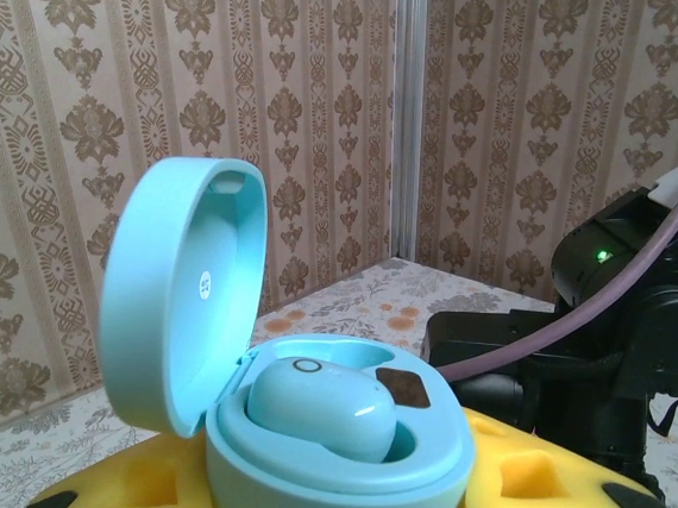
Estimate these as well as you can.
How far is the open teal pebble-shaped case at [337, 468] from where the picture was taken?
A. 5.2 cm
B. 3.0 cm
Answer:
A
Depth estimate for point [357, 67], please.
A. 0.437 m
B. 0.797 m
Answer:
B
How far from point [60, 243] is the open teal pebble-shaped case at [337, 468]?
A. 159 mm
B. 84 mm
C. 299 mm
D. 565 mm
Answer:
D
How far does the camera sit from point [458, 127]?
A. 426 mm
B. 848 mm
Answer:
B
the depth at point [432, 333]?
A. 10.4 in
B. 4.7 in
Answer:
A
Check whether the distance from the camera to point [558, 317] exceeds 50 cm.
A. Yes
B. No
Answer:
B
